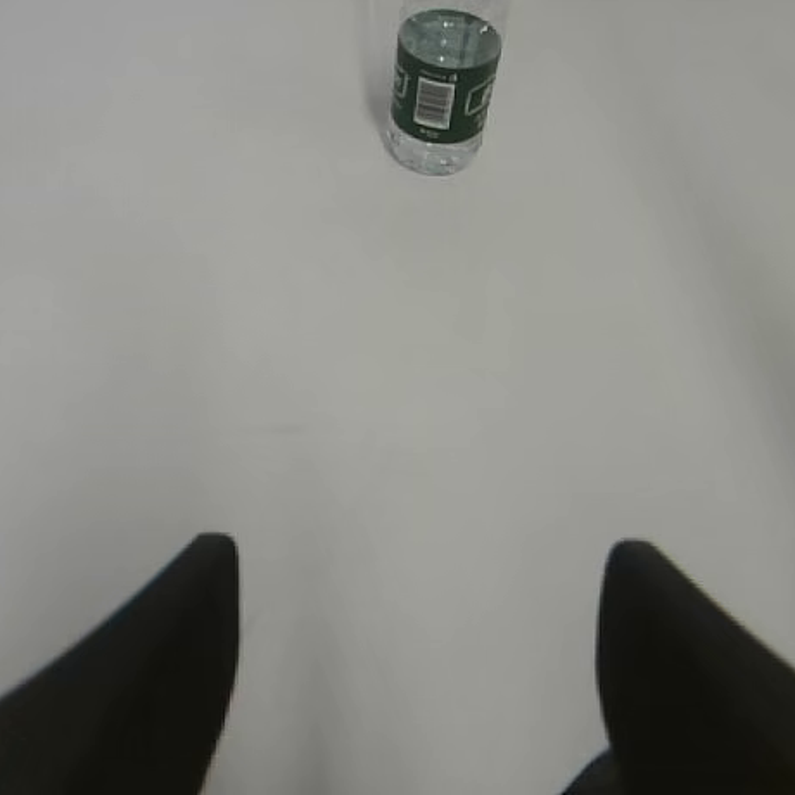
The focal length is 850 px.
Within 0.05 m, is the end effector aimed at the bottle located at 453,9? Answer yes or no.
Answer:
no
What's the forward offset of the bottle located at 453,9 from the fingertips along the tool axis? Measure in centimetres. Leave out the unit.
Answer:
40
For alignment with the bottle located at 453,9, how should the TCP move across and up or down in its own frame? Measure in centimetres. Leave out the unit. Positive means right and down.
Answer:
(2, -8)
